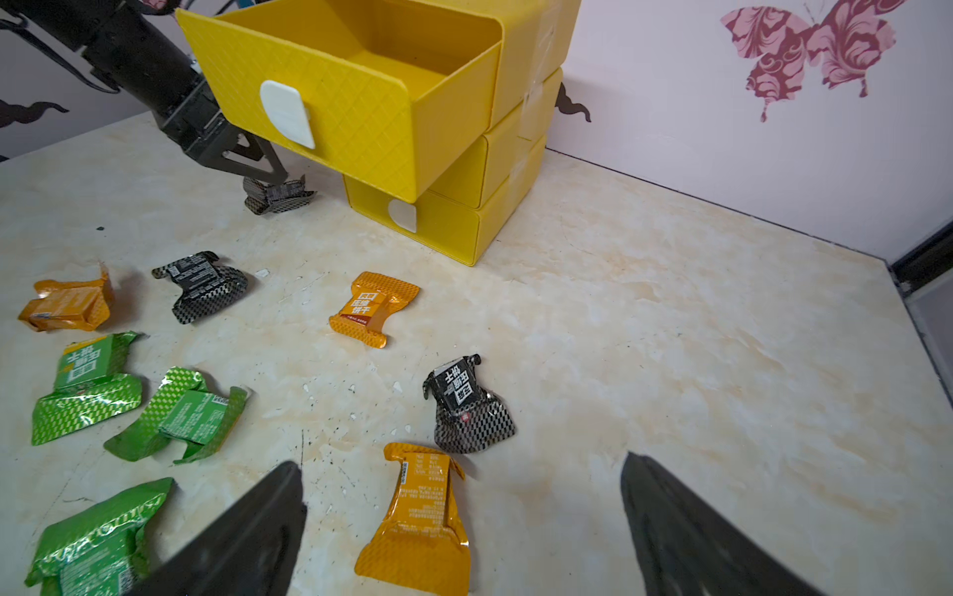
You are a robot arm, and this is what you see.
<question>how much the gripper must go left-right, up-down and front-back for touching the top drawer at (362,44)? I need it in inches.</question>
<answer>left 4.3 inches / up 5.6 inches / forward 13.7 inches</answer>
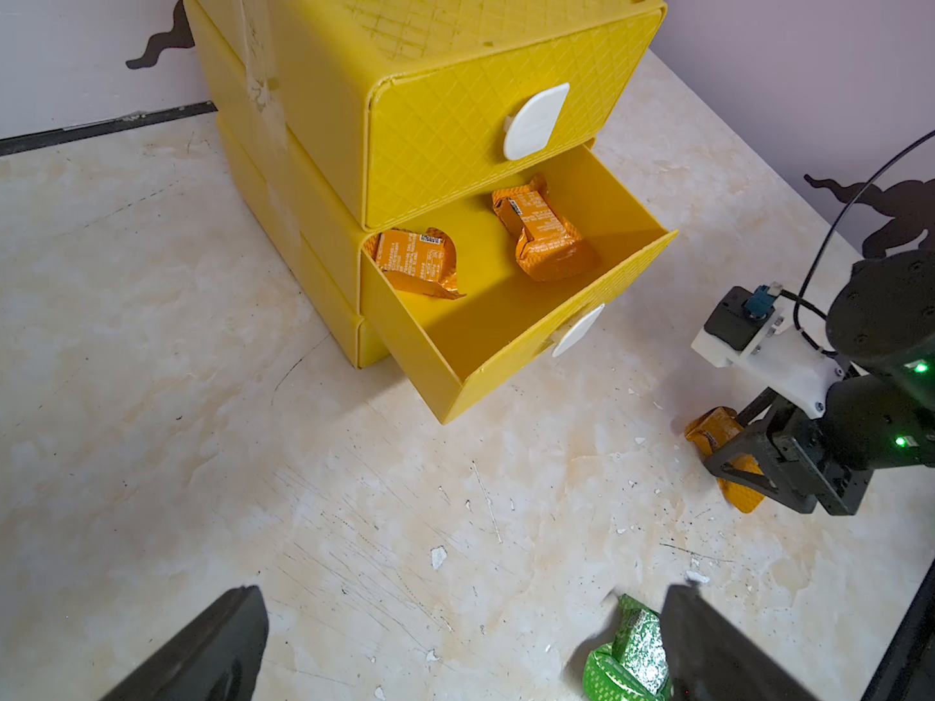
<question>how much the gripper must go left-right, up-down and front-back for touching the top drawer at (394,84)? I need it in inches.</question>
<answer>left 0.8 inches / up 4.1 inches / forward 4.6 inches</answer>
